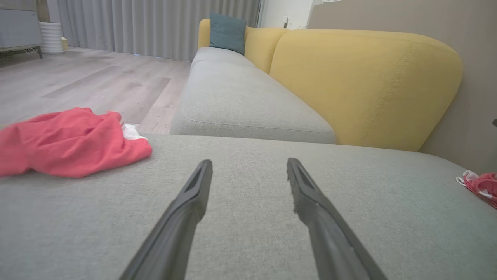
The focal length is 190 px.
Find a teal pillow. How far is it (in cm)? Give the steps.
Position in the image: (226, 25)
Endpoints: (210, 32), (244, 35)
Apparent span = sqrt((244 - 210)^2 + (35 - 32)^2) = 34 px
Real span: about 42.7 cm
Depth = focal length * real span / apparent span = 190 * 42.7 / 34 = 238.6 cm
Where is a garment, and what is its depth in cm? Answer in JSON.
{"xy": [68, 143], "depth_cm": 23.8}
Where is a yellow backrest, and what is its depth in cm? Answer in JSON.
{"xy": [375, 78], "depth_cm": 58.7}
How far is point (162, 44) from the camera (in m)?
3.10
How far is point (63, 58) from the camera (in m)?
2.18
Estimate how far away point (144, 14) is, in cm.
284.0
